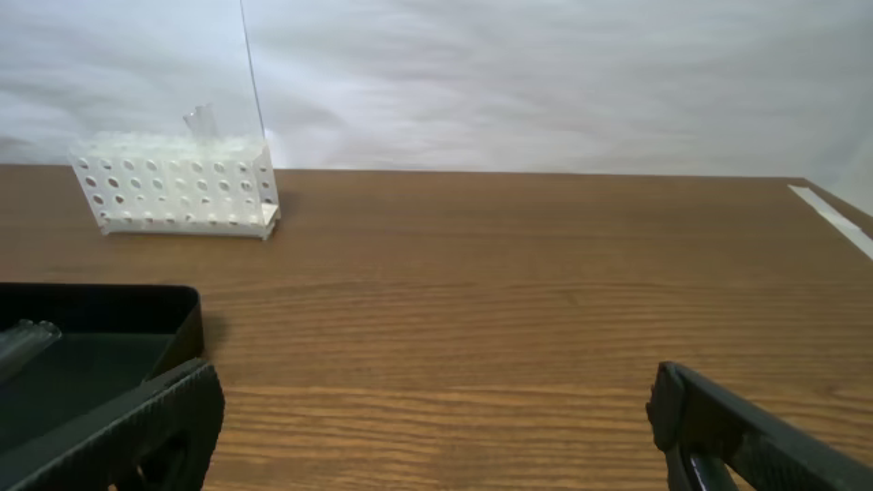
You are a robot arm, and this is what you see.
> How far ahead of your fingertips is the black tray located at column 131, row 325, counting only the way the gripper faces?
19.3 centimeters.
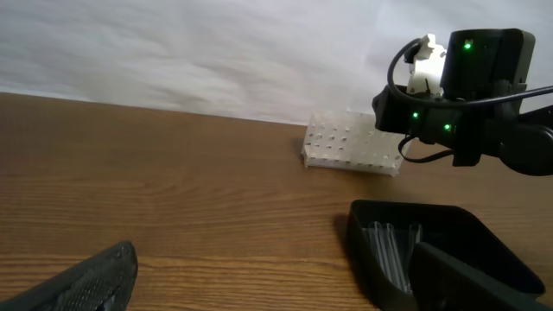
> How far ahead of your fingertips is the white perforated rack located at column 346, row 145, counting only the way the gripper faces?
38.6 centimeters.
